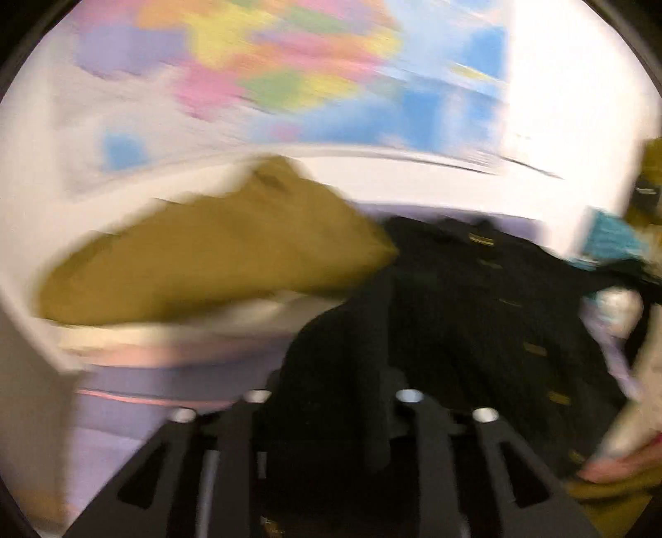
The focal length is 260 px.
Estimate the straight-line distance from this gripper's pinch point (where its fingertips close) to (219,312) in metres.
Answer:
0.121

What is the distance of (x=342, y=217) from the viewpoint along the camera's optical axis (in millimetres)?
296

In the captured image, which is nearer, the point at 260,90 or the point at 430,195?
the point at 260,90

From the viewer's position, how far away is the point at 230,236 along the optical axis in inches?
8.72

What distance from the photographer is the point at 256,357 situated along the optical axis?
0.263 m

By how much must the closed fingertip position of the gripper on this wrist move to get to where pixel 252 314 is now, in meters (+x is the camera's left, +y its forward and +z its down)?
(0.070, 0.090, -0.007)

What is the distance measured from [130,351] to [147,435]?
0.093 metres

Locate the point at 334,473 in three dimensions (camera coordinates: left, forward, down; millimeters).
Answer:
(-1, 58, 54)

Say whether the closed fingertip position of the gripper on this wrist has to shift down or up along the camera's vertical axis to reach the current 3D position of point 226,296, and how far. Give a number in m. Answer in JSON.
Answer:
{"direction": "up", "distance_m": 0.025}

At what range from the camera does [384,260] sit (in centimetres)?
28.0

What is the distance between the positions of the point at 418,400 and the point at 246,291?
6.47 inches

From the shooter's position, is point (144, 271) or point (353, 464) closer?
point (353, 464)

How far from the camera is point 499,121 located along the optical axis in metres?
0.347

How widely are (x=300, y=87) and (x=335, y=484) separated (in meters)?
0.423

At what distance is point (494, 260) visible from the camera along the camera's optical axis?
1.208 ft

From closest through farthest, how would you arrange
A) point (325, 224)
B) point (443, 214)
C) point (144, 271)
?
point (144, 271) < point (325, 224) < point (443, 214)

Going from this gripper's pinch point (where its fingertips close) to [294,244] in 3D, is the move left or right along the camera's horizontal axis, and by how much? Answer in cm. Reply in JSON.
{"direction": "left", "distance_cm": 3.4}

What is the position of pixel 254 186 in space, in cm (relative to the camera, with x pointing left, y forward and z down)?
(8.8, 26.7, -11.3)

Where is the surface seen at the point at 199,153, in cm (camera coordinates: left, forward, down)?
(21.2, 32.8, -21.1)

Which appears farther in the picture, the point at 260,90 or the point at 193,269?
the point at 260,90

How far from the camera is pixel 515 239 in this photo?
16.45 inches

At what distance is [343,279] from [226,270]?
110 millimetres

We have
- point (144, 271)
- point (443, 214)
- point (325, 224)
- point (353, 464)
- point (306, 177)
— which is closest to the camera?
point (353, 464)

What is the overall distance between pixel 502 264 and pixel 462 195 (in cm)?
18.9

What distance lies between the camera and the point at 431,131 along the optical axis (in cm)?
36.5

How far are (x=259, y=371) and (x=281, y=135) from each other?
0.336 meters

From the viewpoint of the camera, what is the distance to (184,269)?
0.669 ft
